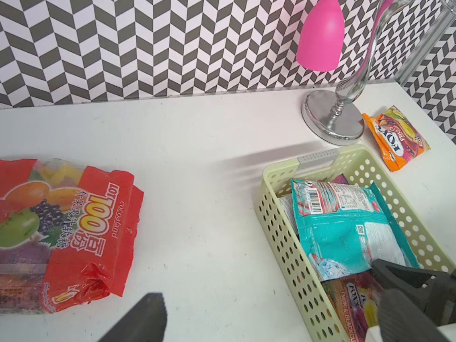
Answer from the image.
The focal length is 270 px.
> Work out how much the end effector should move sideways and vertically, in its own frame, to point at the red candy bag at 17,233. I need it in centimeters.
left: 23.6 cm, down: 10.7 cm
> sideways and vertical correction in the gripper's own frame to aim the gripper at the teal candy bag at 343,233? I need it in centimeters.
right: 11.7 cm, down: 18.1 cm
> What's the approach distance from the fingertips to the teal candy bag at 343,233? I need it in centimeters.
21.3 cm
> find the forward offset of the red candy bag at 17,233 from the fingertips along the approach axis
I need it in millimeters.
137 mm
